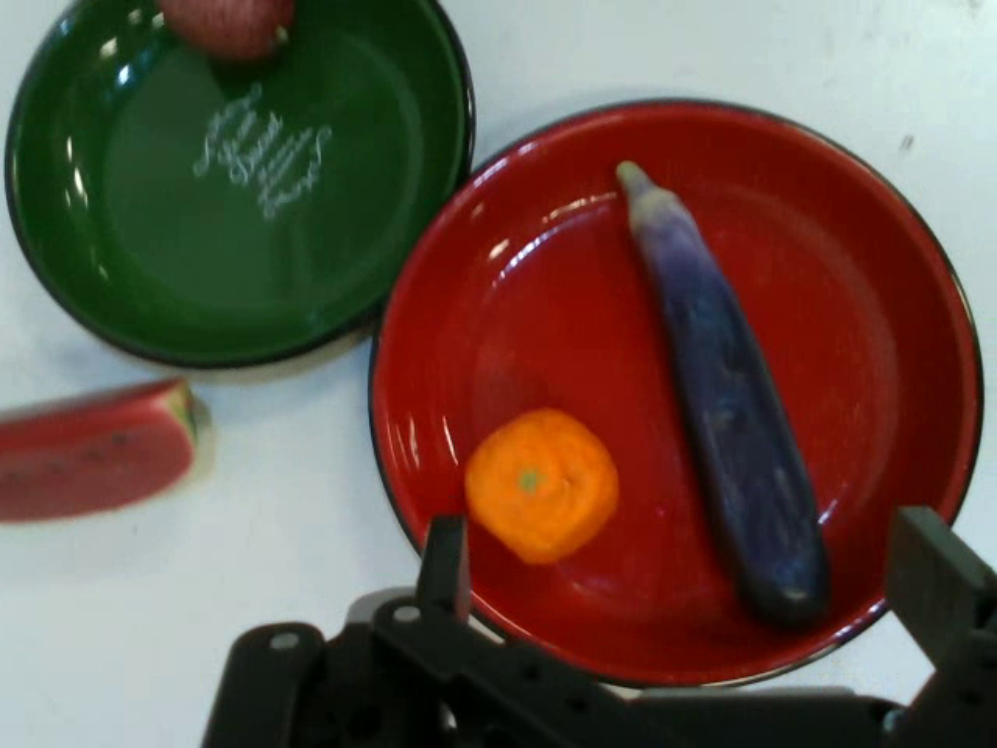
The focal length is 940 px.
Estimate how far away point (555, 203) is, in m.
0.432
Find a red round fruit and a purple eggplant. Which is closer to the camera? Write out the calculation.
Red round fruit: pixel (231, 24), depth ≈ 42.7 cm
Purple eggplant: pixel (728, 409), depth ≈ 37.9 cm
Compare the depths: 37.9 < 42.7
Answer: purple eggplant
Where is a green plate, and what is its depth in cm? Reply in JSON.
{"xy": [173, 265], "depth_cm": 45.8}
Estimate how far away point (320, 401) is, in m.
0.438
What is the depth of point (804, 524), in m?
0.362
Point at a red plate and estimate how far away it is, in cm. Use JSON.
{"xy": [874, 314], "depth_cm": 40.8}
